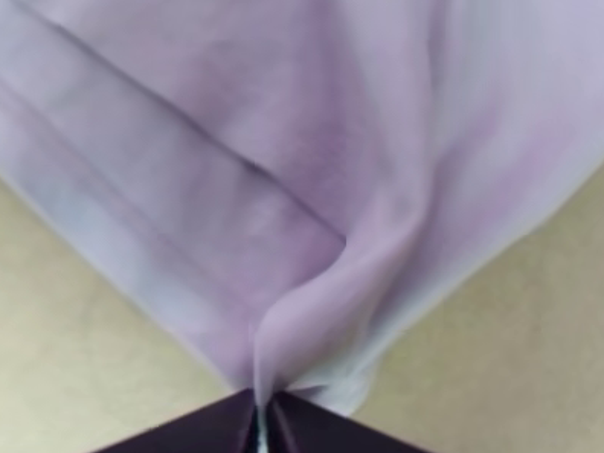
viewer distance to the t-shirt @ column 513, row 43 (centimeters) ... 15.5
the spot at column 472, row 67 depth value (centimeters) ... 15.1
shallower of the spot at column 430, row 356 and the spot at column 141, row 12 ... spot at column 141, row 12
nearer item, the spot at column 578, row 130 vs the spot at column 214, row 51 ... spot at column 214, row 51
the spot at column 278, row 98 observed depth (centimeters) ... 13.6
the spot at column 66, row 301 depth (from camera) (centimeters) ... 12.3
